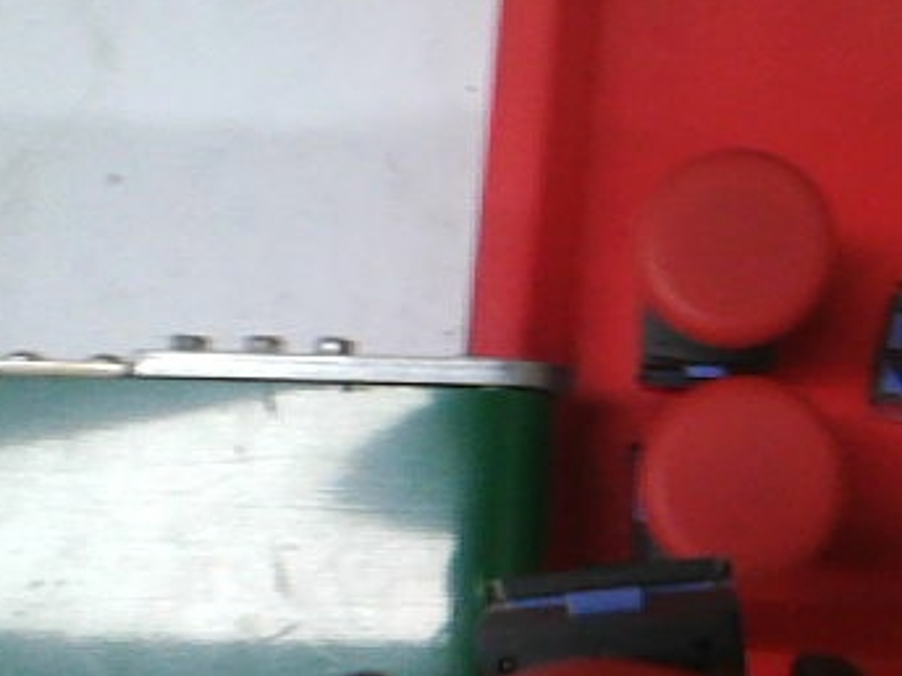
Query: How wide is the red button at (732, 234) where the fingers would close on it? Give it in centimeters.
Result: I'd put it at 3.5 cm.
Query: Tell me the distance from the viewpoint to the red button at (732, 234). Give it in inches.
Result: The red button at (732, 234) sits about 9.3 in away.
